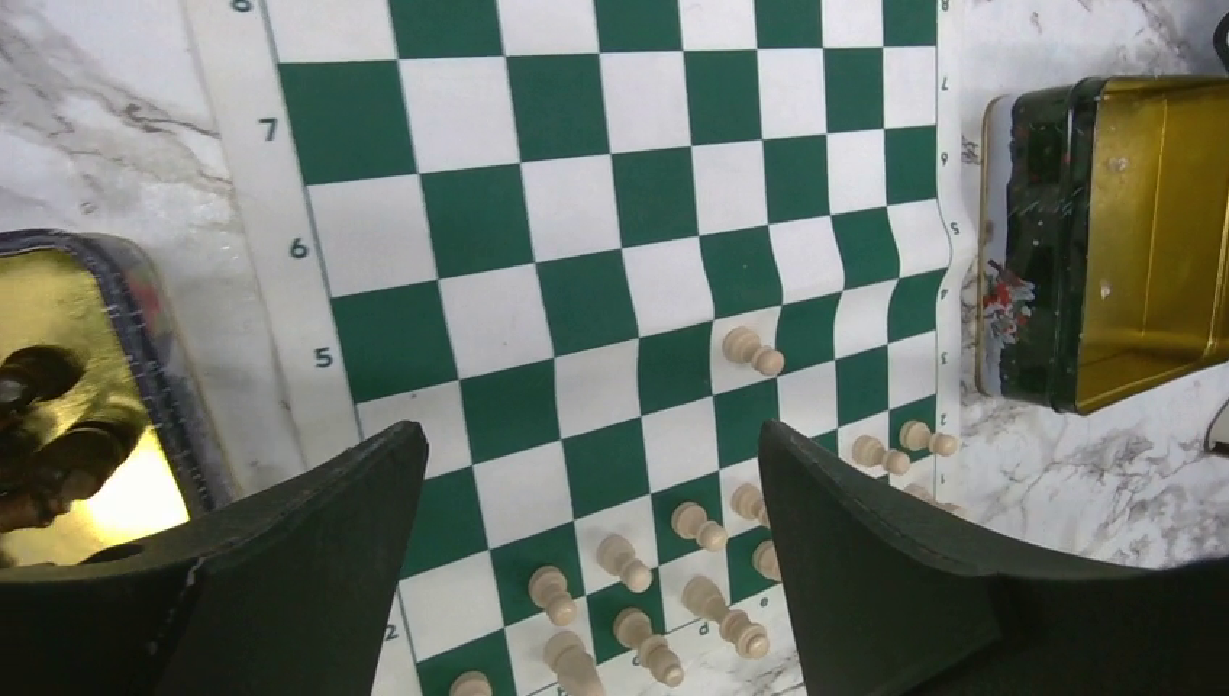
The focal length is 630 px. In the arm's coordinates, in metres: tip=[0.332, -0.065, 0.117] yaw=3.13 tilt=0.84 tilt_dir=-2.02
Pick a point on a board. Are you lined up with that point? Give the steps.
Board: at (561, 184)
Spot straight below the gripper: (486, 374)
Gap right in the image ≈ 0.030 m
Gap up in the image ≈ 0.071 m
Image right, in the arm's axes = (cos(yaw), sin(yaw)) = (cos(3.13), sin(3.13)) = (-1.000, 0.012)
Image up, in the arm's axes = (-sin(yaw), cos(yaw)) = (-0.012, -1.000)
Move = gap right × image right + gap up × image up = 0.030 × (-1.000, 0.012) + 0.071 × (-0.012, -1.000) = (-0.031, -0.071) m
Goal = tip + move = (0.332, -0.065) + (-0.031, -0.071) = (0.301, -0.136) m
Distance to move = √((-0.031)² + (-0.071)²) = 0.077 m
Lined up (within 0.02 m)? 0.077 ≥ 0.02, so no
